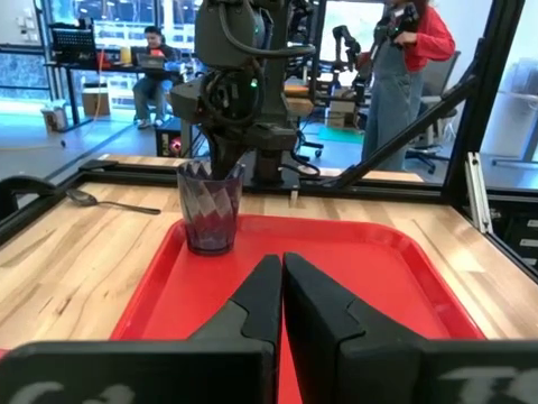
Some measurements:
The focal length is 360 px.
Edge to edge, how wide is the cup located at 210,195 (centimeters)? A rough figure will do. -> It measures about 7cm.
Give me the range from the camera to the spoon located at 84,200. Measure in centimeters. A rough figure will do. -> About 62cm.
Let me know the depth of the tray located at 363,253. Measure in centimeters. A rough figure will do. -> It's 52cm away.
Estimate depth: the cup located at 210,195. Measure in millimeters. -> Approximately 459mm.
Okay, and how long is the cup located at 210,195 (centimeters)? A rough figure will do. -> around 11cm
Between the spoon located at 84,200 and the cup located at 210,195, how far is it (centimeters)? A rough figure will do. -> It comes to 29cm.
